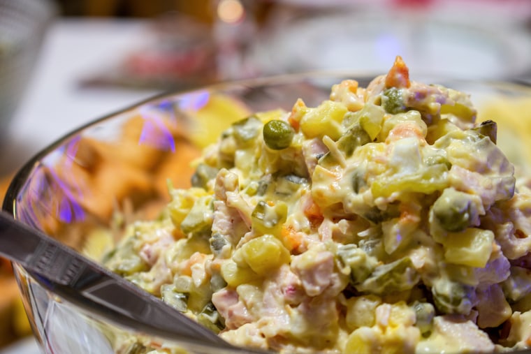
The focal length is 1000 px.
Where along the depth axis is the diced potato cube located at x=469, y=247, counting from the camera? 238 millimeters
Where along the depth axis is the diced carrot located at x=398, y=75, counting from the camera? 269 millimeters
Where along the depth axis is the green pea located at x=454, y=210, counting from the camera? 234 millimeters
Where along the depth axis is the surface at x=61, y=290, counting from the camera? 228 millimeters
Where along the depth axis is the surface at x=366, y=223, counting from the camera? 252 millimeters
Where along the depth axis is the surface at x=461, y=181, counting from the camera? 241 millimeters
